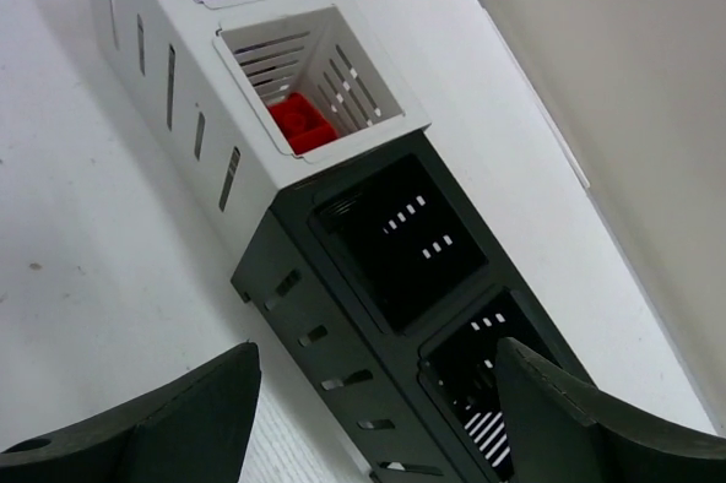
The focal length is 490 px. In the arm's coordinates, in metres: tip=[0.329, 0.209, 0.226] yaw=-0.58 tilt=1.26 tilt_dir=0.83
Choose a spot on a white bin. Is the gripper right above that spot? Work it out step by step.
White bin: pixel (202, 65)
Where the gripper would land: (248, 413)
Gap right in the image ≈ -0.062 m
Gap up in the image ≈ 0.147 m
Image right, in the arm's axes = (cos(yaw), sin(yaw)) = (cos(-0.58), sin(-0.58)) = (0.836, -0.548)
Image up, in the arm's axes = (-sin(yaw), cos(yaw)) = (0.548, 0.836)
Move = gap right · image right + gap up · image up = -0.062 · (0.836, -0.548) + 0.147 · (0.548, 0.836) = (0.029, 0.157) m
Goal = tip + move = (0.329, 0.209) + (0.029, 0.157) = (0.358, 0.366) m
Length of the move = √(0.029² + 0.157²) = 0.160 m
Lined up (within 0.02 m)? 0.160 ≥ 0.02, so no
